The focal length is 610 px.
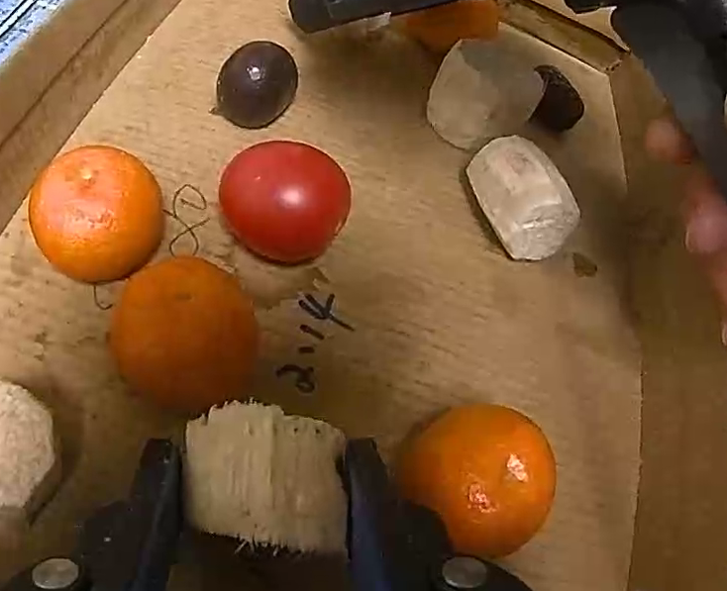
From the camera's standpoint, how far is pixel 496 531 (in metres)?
0.12

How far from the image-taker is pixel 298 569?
0.398ft

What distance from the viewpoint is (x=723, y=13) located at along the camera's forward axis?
0.08m

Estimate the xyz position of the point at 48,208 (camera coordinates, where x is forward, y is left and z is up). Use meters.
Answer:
(0.124, 0.071, 0.020)

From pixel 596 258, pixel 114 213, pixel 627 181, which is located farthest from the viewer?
pixel 627 181

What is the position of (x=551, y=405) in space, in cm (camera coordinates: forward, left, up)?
(16.2, -5.3, -3.0)

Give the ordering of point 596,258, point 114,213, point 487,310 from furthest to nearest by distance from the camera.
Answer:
point 596,258 > point 487,310 > point 114,213

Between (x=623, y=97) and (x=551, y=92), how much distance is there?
0.190ft

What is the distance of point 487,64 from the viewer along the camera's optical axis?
0.18 meters

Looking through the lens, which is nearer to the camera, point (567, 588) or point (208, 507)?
point (208, 507)

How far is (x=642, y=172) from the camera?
22.3 centimetres

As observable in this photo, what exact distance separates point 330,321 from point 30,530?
0.287ft

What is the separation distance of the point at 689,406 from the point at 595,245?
68mm

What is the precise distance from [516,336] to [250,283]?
0.08 meters

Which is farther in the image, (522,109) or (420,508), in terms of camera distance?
(522,109)

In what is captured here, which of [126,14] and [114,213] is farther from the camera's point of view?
[126,14]

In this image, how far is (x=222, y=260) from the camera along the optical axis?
15.4 cm

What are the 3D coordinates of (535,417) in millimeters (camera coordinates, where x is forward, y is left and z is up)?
(158, -47, -32)

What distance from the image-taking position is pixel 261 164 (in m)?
0.14

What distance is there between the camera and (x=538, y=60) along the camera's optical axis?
0.842 ft

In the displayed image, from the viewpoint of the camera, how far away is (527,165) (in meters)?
0.17

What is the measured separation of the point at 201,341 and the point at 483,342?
3.20 inches

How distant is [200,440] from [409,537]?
4.3cm
